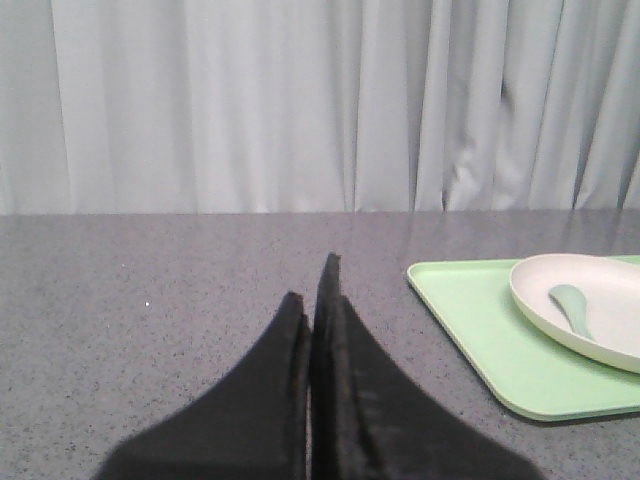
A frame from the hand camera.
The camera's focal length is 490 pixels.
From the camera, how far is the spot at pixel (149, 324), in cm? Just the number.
48.7

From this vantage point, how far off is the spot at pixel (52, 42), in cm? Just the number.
67.4

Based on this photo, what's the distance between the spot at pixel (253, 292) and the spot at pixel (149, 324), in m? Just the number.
0.119

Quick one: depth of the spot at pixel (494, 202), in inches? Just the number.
35.2

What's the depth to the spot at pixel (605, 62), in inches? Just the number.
33.0

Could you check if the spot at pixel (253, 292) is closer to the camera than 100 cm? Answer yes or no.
Yes

